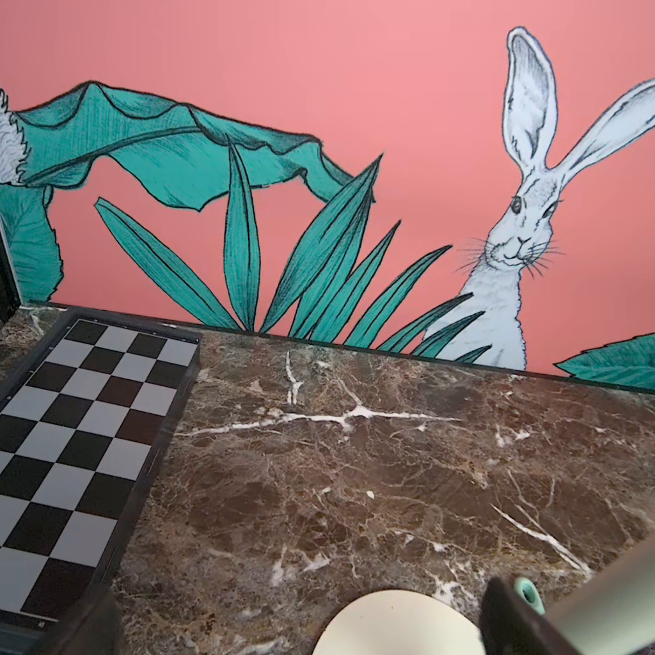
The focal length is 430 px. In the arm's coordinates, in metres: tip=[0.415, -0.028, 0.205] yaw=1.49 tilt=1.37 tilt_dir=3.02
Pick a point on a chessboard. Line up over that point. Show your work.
Chessboard: at (38, 469)
Spot straight below the gripper: below the picture
Gap right in the picture ≈ -0.142 m
Gap up in the picture ≈ 0.135 m
Picture right, in the arm's axes = (cos(yaw), sin(yaw)) = (cos(1.49), sin(1.49)) = (0.081, 0.997)
Picture up, in the arm's axes = (-sin(yaw), cos(yaw)) = (-0.997, 0.081)
Move = gap right × picture right + gap up × picture up = -0.142 × (0.081, 0.997) + 0.135 × (-0.997, 0.081) = (-0.146, -0.131) m
New position = tip + move = (0.415, -0.028) + (-0.146, -0.131) = (0.269, -0.159) m
Length of the move = √((-0.146)² + (-0.131)²) = 0.196 m
Lined up to begin with (within 0.02 m)? 0.196 ≥ 0.02, so no
